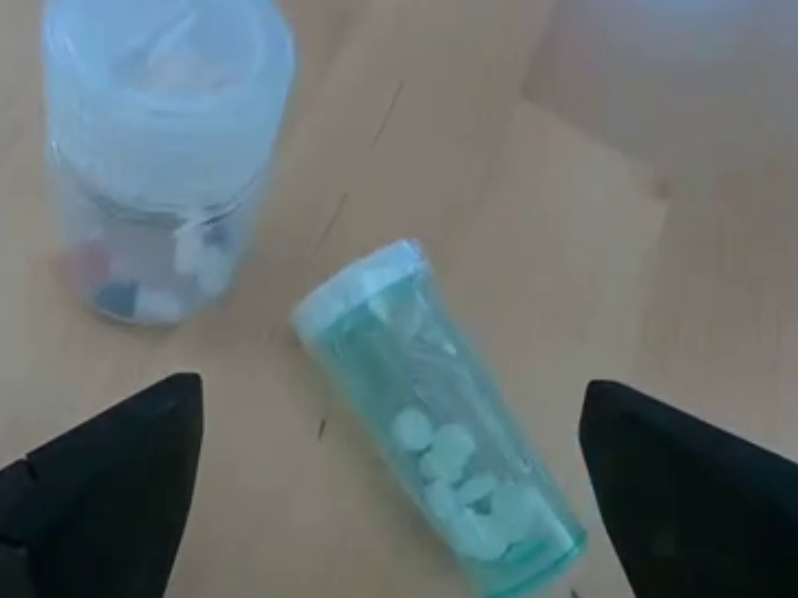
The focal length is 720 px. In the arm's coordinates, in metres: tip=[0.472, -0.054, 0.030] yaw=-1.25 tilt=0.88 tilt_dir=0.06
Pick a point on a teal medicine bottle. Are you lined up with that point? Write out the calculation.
Teal medicine bottle: pixel (439, 446)
Going straight down, the gripper lands at: (335, 464)
Error right in the picture ≈ 0.015 m
Error up in the picture ≈ 0.001 m
Picture right, in the arm's axes = (cos(yaw), sin(yaw)) = (cos(-1.25), sin(-1.25)) = (0.315, -0.949)
Picture up, in the arm's axes = (-sin(yaw), cos(yaw)) = (0.949, 0.315)
Move = error right · picture right + error up · picture up = 0.015 · (0.315, -0.949) + 0.001 · (0.949, 0.315) = (0.006, -0.014) m
Goal = tip + move = (0.472, -0.054) + (0.006, -0.014) = (0.478, -0.068) m
Length of the move = √(0.006² + (-0.014)²) = 0.015 m
Lined up (within 0.02 m)? 0.015 < 0.02, so yes
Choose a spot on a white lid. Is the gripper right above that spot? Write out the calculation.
White lid: pixel (159, 129)
Going straight down, the gripper lands at: (335, 464)
Error right in the picture ≈ -0.041 m
Error up in the picture ≈ 0.024 m
Picture right, in the arm's axes = (cos(yaw), sin(yaw)) = (cos(-1.25), sin(-1.25)) = (0.315, -0.949)
Picture up, in the arm's axes = (-sin(yaw), cos(yaw)) = (0.949, 0.315)
Move = error right · picture right + error up · picture up = -0.041 · (0.315, -0.949) + 0.024 · (0.949, 0.315) = (0.010, 0.046) m
Goal = tip + move = (0.472, -0.054) + (0.010, 0.046) = (0.482, -0.008) m
Length of the move = √(0.010² + 0.046²) = 0.047 m
Lined up (within 0.02 m)? 0.047 ≥ 0.02, so no
